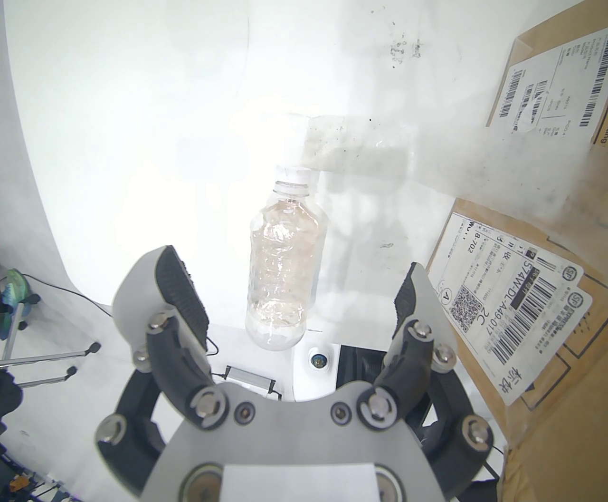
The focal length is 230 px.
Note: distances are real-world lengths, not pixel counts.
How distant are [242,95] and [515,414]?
29.5 centimetres

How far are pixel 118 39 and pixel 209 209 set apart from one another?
0.17 metres

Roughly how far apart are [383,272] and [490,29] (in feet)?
0.73

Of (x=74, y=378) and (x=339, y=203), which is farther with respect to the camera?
(x=74, y=378)

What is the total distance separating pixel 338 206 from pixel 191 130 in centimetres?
16.0

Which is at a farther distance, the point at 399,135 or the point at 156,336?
the point at 399,135

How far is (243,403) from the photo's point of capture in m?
0.06

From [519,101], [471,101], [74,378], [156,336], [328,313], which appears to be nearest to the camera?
[156,336]

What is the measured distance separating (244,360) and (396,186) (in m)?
1.24

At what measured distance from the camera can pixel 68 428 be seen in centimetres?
163.7

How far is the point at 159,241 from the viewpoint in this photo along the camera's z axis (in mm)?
270

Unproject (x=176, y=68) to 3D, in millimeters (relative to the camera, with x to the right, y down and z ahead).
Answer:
(-106, -164, 192)

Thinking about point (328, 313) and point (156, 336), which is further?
point (328, 313)

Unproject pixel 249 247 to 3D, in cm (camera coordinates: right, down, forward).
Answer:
(-5.2, -0.6, 25.7)

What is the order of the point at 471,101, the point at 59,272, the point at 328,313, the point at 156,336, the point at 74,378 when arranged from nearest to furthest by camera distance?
the point at 156,336 → the point at 471,101 → the point at 328,313 → the point at 59,272 → the point at 74,378

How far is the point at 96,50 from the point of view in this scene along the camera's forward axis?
190 millimetres

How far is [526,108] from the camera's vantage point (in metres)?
0.14

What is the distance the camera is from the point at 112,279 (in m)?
0.31

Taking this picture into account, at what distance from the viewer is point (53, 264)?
110.9 centimetres

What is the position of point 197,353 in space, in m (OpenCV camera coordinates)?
(-0.034, 0.036, 0.079)

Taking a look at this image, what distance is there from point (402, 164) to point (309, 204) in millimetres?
91

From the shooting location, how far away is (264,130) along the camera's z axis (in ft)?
0.68

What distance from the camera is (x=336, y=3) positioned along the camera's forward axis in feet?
0.53
